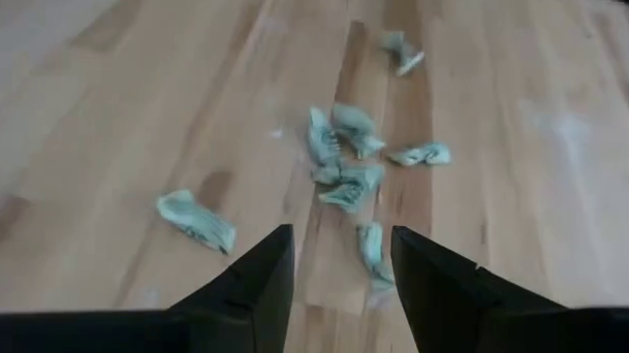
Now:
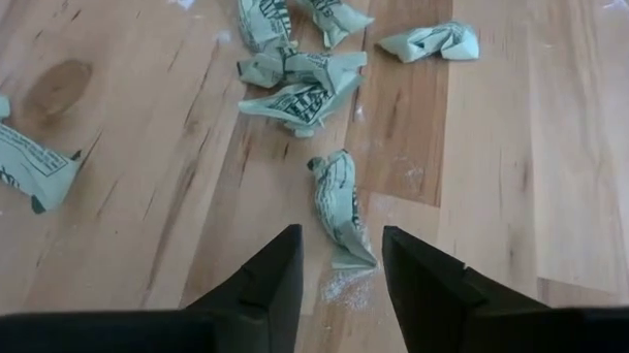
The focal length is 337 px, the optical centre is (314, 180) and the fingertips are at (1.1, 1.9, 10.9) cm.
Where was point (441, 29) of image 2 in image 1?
[426, 148]
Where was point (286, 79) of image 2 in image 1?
[339, 181]
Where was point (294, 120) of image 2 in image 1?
[346, 204]
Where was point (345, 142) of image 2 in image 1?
[373, 216]
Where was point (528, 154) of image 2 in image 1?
[484, 220]
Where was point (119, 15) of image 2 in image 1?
[242, 143]
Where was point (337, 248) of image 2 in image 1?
[375, 276]
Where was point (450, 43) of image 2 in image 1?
[432, 156]
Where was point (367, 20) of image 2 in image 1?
[382, 144]
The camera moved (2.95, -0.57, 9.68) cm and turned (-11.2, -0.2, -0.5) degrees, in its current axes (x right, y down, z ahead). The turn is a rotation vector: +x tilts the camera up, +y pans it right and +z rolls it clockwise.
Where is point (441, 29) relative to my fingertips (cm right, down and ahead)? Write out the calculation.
Same point in image 1: (426, 148)
Lens distortion: small
Without the rotation = (426, 148) rotated by (11.2, 0.2, 0.5) degrees = (432, 80)
Disparity in y = 80 - 29 = 51 px
Pixels from centre = 80 - 180 = -100 px
Depth = (focal length · move down - pixels from centre · move ahead) / disparity = (337 · (-0.57) - (-100) · 9.68) / 51 = (-192.09 - (-968)) / 51 = 775.91 / 51 = 15.2 cm
Right of the camera = (x - centre x) · depth / focal length = (441 - 314) · 15.2 / 337 = 5.7 cm
Down from the camera = (y - centre y) · depth / focal length = (29 - 180) · 15.2 / 337 = -6.8 cm
Offset = (right, down, depth) - fingertips = (5.7, -6.8, 15.2) - (1.1, 1.9, 10.9) = (4.6, -8.7, 4.3) cm
If I closed now, would that point be between the fingertips? no
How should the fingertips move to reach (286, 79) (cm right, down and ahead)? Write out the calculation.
Same point in image 1: (339, 181)
Lens distortion: small
Without the rotation = (339, 181) rotated by (11.2, 0.2, 0.5) degrees = (341, 115)
Disparity in x = 341 - 286 = 55 px
Pixels from centre = 341 - 314 = 27 px
Depth = (focal length · move right - pixels from centre · move ahead) / disparity = (337 · 2.95 - 27 · 9.68) / 55 = (994.15 - 261.36) / 55 = 732.79 / 55 = 13.3 cm
Right of the camera = (x - centre x) · depth / focal length = (286 - 314) · 13.3 / 337 = -1.1 cm
Down from the camera = (y - centre y) · depth / focal length = (79 - 180) · 13.3 / 337 = -4.0 cm
Offset = (right, down, depth) - fingertips = (-1.1, -4.0, 13.3) - (1.1, 1.9, 10.9) = (-2.2, -5.9, 2.4) cm
If I closed now, would that point be between the fingertips? no
